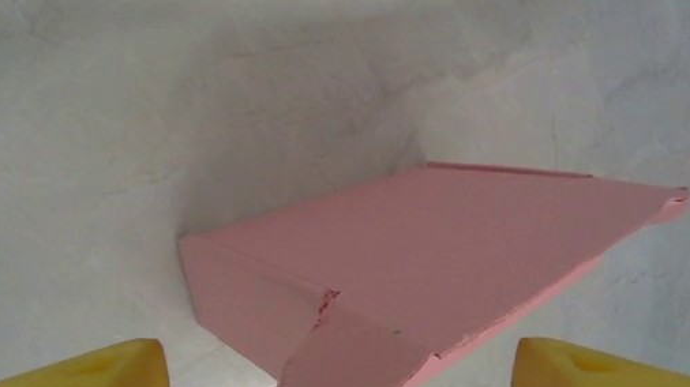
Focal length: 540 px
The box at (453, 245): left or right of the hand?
Right, as far as I can tell.

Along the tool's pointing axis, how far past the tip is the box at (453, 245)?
Something like 8.2 cm.

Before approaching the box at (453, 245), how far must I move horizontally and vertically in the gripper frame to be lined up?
Move the gripper 3.9 cm right and 3.1 cm down.

